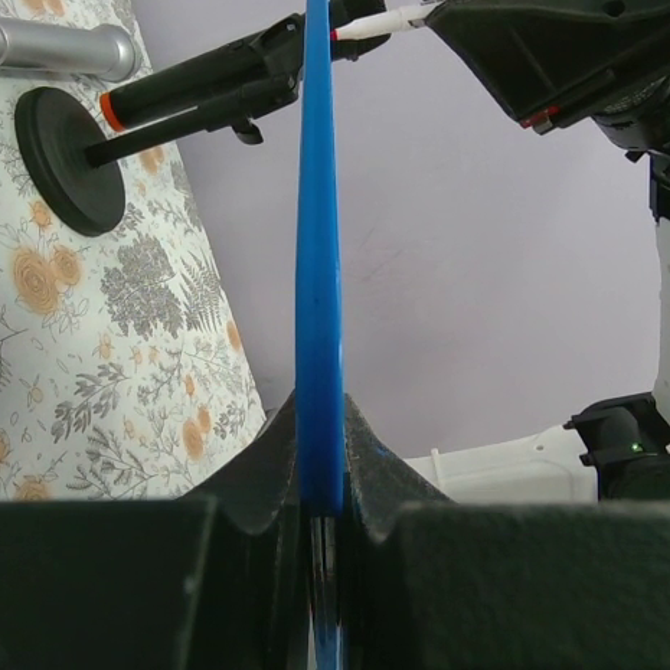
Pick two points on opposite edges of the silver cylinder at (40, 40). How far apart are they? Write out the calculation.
True size ~ 3.2 cm
Edges: (37, 69), (43, 24)
Size in pixels = sqrt((43 - 37)**2 + (69 - 24)**2) = 45 px
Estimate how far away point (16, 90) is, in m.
0.40
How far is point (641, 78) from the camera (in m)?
0.27
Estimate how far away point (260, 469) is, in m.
0.09
